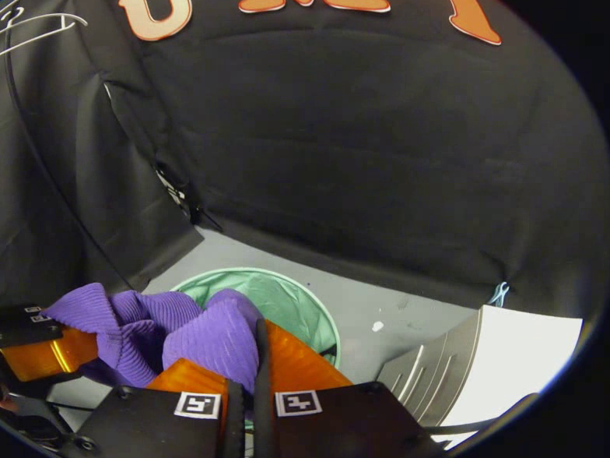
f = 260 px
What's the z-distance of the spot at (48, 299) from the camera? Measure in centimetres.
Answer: 63.1 cm
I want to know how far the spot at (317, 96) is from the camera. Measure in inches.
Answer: 23.3 in
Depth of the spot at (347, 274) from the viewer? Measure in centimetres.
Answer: 88.5 cm
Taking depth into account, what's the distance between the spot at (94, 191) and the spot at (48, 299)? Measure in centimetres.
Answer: 65.1 cm
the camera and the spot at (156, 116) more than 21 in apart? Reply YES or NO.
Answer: YES
